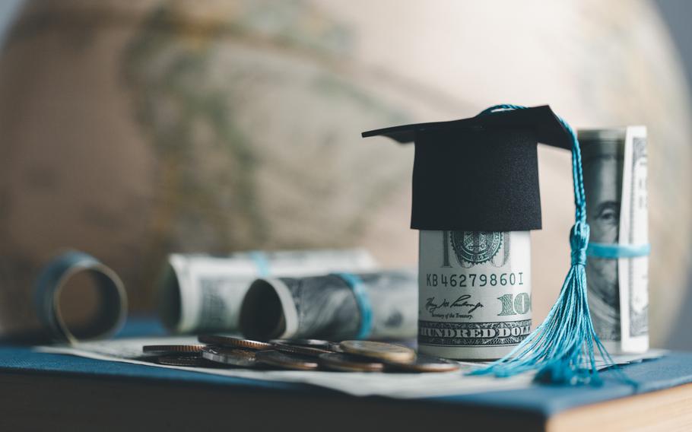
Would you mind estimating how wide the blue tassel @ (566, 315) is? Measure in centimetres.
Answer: roughly 3.6 cm
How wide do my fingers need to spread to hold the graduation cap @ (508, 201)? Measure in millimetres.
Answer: That'd be about 49 mm.
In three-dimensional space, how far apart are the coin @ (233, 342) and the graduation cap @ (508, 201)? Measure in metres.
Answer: They're about 0.088 m apart.
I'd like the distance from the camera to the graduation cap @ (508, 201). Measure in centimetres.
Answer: Estimated at 36.5 cm.
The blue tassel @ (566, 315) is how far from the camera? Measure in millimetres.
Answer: That's 361 mm.
